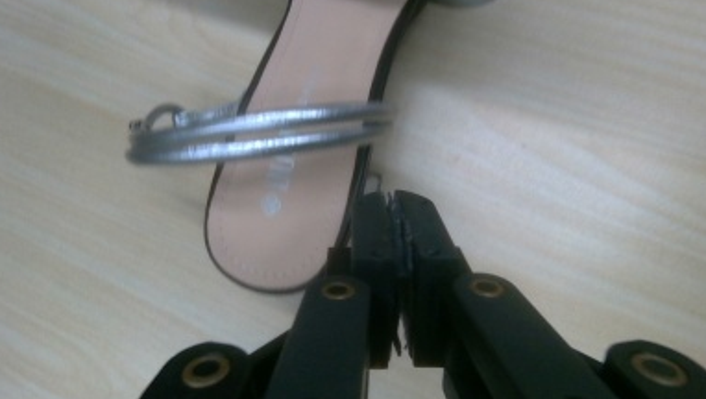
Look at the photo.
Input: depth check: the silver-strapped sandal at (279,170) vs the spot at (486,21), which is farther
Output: The spot at (486,21)
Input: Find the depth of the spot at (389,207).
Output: 3.9 in
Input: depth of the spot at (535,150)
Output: 6.8 in
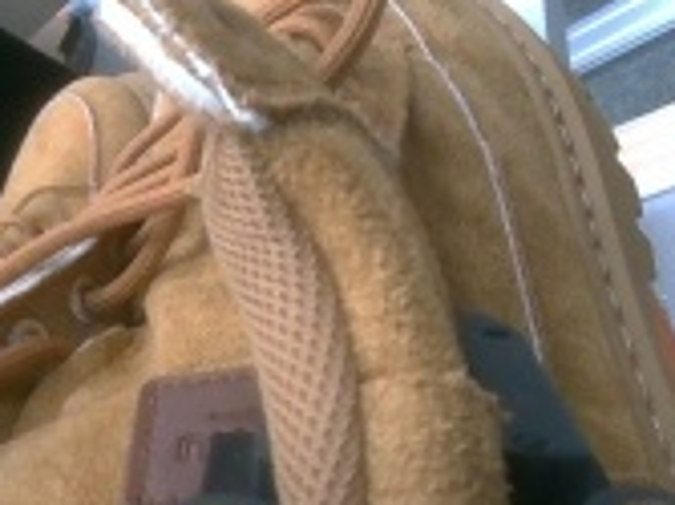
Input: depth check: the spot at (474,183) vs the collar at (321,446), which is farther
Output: The spot at (474,183)
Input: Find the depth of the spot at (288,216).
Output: 3.2 in
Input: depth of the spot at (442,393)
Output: 2.9 in
